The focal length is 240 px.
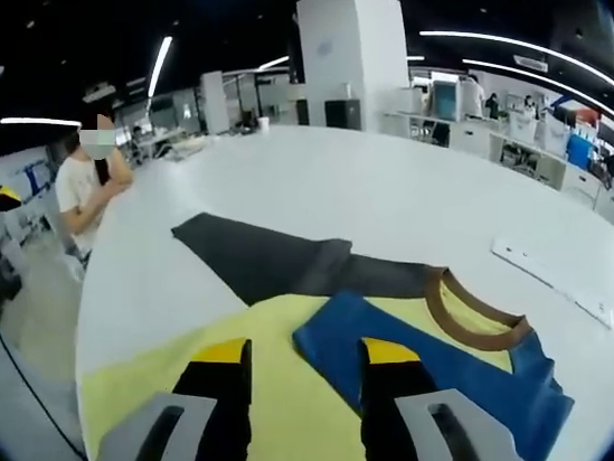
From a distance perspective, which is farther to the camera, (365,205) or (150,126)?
(150,126)

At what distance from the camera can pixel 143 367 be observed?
0.173m

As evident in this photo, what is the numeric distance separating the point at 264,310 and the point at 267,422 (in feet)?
0.367

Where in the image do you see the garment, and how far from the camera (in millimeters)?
[276, 429], 134 millimeters

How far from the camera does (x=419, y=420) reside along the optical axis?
45 mm

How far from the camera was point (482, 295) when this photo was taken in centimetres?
21.8

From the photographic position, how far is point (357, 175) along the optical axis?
0.565 metres

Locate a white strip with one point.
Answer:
(550,278)

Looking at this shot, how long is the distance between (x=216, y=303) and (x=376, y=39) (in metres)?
3.104

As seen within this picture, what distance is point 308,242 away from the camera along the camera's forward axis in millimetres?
346

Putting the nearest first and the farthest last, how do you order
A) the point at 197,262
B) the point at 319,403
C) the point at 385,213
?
1. the point at 319,403
2. the point at 197,262
3. the point at 385,213

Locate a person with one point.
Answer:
[86, 187]

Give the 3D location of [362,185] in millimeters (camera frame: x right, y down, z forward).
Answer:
(123, -100, 507)

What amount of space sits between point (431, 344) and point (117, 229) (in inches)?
26.56

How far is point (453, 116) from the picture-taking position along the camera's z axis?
1.658m

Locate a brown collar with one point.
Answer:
(472, 310)

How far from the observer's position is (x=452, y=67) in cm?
404.2

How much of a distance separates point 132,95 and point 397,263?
700.4 centimetres

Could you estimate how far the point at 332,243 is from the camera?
1.013ft

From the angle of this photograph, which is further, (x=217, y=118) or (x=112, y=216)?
(x=217, y=118)

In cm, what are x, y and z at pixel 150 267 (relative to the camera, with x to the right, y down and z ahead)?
(-25.7, 6.0, 32.6)
